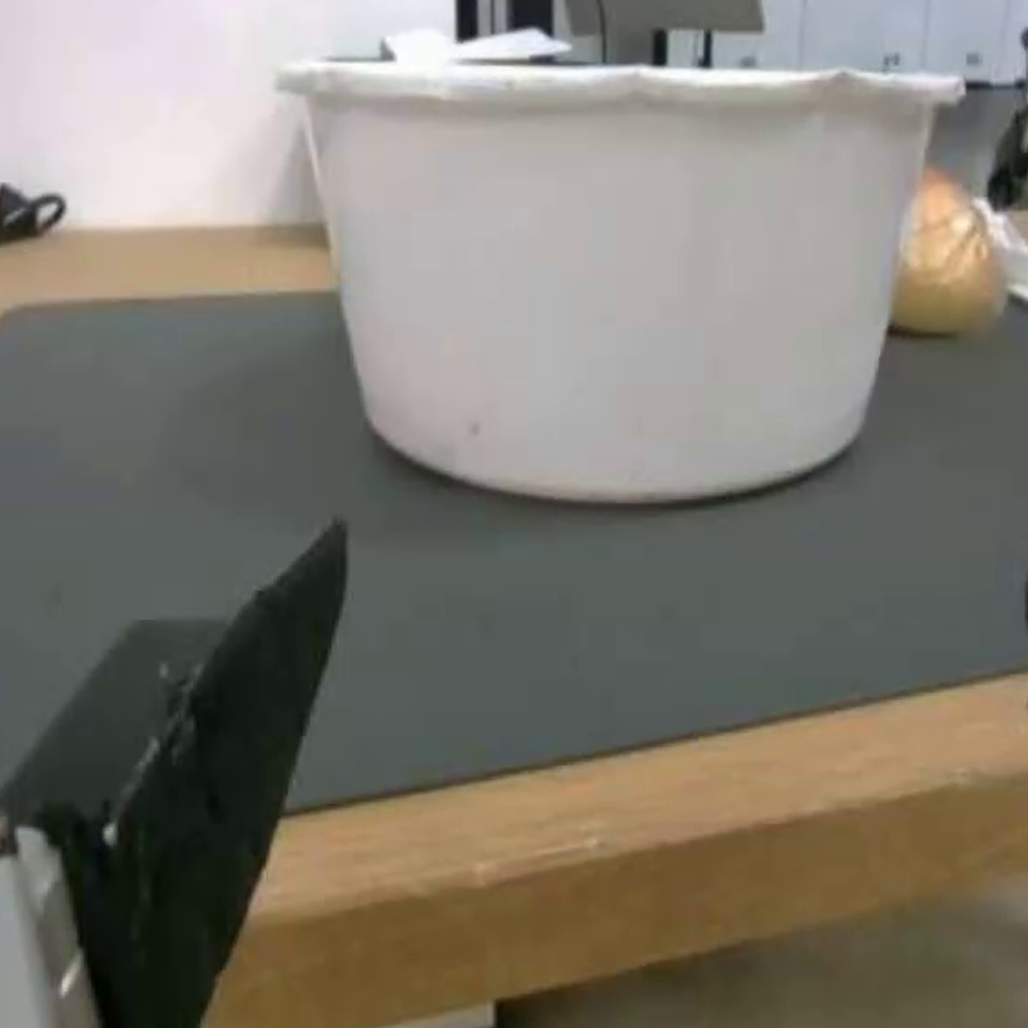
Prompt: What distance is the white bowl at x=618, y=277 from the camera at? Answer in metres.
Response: 0.247 m

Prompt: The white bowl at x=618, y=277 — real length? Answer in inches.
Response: 7.0 in

